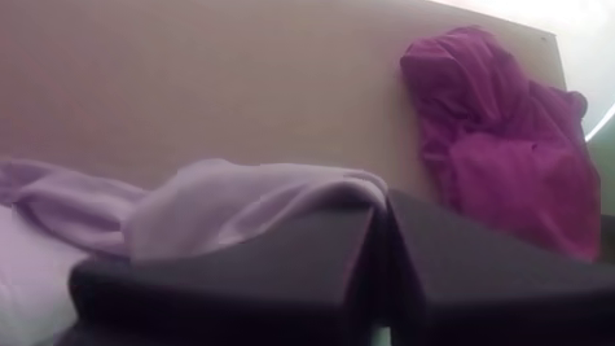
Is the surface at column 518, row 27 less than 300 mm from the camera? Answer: No
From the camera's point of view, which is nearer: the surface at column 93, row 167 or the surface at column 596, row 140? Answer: The surface at column 93, row 167
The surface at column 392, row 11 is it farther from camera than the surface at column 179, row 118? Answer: Yes
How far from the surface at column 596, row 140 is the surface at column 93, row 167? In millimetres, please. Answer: 1022 mm
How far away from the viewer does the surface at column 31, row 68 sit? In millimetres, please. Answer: 436 mm
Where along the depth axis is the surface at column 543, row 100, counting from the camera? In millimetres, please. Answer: 399 mm
